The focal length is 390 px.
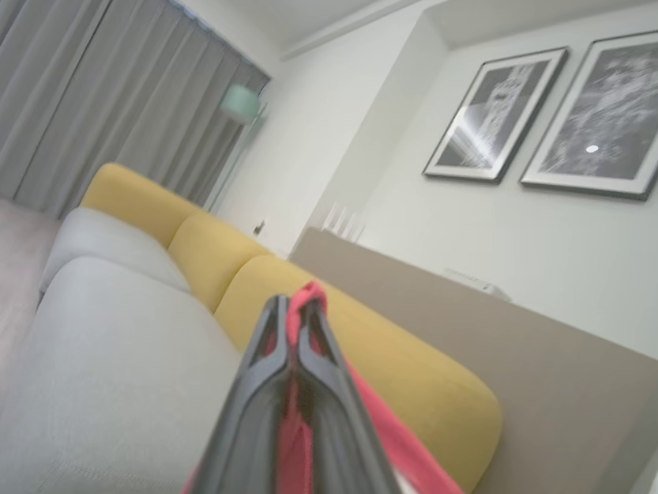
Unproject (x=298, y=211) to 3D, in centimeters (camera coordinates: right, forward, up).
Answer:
(-16.8, 214.6, 19.4)

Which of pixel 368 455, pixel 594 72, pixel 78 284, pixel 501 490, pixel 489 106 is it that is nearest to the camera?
pixel 368 455

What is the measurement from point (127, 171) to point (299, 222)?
4.306ft

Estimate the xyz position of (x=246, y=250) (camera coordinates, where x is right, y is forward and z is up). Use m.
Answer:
(-0.379, 1.761, -0.018)

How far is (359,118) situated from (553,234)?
1.14 m

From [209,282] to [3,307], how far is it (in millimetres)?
803

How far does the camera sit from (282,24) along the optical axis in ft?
10.87

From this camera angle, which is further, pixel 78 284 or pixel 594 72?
pixel 594 72

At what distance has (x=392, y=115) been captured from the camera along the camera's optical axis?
215.6cm

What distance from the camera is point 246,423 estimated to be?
2.57 inches

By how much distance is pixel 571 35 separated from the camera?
168.7 cm

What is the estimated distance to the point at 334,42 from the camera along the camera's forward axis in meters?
2.89

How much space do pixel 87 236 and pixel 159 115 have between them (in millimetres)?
2016

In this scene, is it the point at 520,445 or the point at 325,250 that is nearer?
the point at 520,445

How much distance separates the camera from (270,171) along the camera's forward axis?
2.70 metres

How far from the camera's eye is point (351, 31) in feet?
9.00

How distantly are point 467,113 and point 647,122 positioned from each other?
754 millimetres

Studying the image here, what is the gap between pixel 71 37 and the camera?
2.78 m

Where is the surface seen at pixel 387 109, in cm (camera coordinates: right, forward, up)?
(30.2, 213.3, 72.2)

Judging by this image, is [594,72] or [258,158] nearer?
[594,72]

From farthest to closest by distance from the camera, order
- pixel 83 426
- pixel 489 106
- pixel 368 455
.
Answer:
1. pixel 489 106
2. pixel 83 426
3. pixel 368 455

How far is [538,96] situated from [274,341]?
6.101 feet

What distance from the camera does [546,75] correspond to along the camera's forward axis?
5.445 feet
